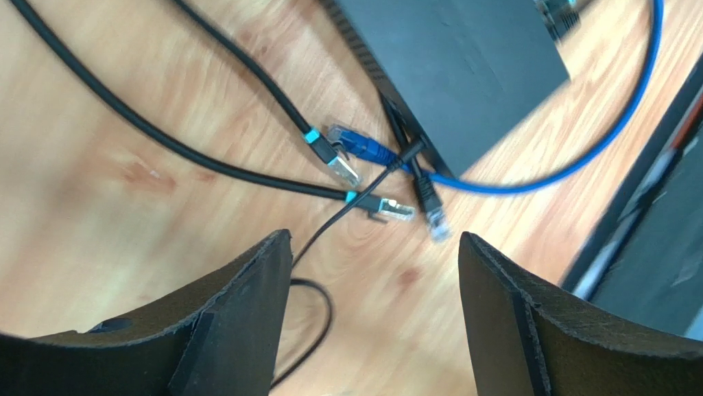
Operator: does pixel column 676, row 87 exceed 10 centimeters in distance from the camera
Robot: Yes.
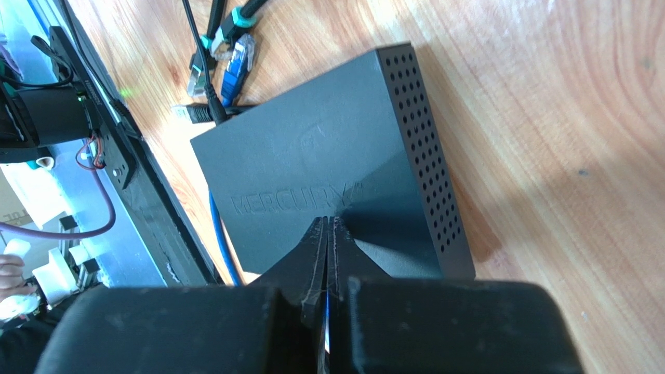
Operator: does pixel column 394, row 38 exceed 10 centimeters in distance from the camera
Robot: Yes.
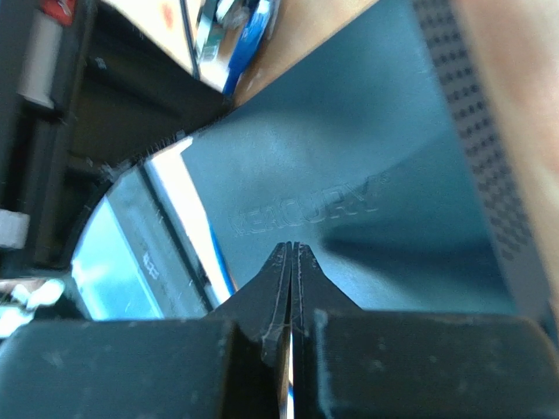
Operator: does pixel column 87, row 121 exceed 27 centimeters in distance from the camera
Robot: No.
